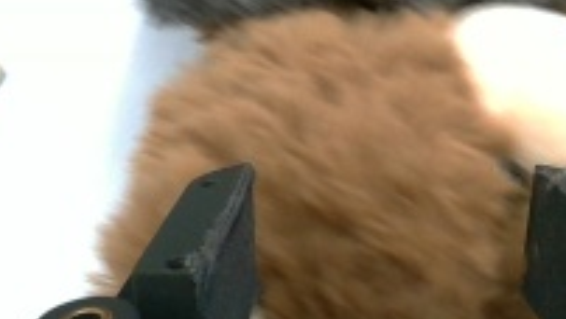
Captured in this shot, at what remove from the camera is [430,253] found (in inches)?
3.56

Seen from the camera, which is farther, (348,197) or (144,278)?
(348,197)

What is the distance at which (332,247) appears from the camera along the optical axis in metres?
0.093

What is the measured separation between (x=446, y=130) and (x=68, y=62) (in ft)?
0.785

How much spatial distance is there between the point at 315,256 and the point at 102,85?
0.217 m

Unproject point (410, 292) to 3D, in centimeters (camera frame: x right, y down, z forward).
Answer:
(1.9, 2.0, 9.0)

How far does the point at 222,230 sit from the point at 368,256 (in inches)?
0.97

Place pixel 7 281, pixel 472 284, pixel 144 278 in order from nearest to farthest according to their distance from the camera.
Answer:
pixel 144 278 < pixel 472 284 < pixel 7 281

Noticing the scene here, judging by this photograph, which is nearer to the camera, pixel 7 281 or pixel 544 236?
pixel 544 236

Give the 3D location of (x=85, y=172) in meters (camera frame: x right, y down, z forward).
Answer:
(-0.080, 0.005, 0.258)

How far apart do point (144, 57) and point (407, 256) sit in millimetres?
227

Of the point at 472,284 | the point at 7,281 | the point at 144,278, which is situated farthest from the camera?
the point at 7,281

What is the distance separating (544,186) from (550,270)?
0.041 ft

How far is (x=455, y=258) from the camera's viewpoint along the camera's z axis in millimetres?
91

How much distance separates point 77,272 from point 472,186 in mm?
177

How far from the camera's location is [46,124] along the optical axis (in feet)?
0.904

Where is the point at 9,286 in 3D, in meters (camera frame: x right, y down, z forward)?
(-0.099, 0.047, 0.231)

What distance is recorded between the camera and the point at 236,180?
0.092 metres

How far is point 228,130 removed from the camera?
10.4cm

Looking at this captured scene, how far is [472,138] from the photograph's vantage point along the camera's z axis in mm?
97

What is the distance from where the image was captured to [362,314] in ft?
0.296

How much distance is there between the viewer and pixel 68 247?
9.35 inches
